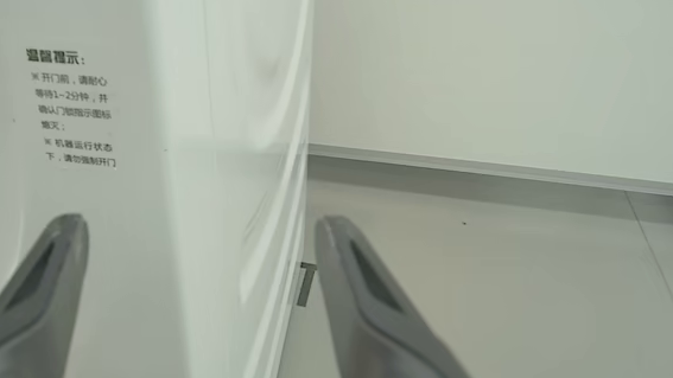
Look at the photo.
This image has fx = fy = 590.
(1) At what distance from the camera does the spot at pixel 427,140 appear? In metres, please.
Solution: Its depth is about 0.92 metres.
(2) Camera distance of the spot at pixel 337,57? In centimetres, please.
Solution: About 85 centimetres from the camera.
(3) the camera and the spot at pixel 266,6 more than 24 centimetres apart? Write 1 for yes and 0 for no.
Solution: 1
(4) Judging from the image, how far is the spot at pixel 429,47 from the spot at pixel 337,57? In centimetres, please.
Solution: Close to 12 centimetres.
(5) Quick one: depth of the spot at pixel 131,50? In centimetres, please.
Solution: About 18 centimetres.
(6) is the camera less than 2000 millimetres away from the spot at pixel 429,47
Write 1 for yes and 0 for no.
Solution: 1
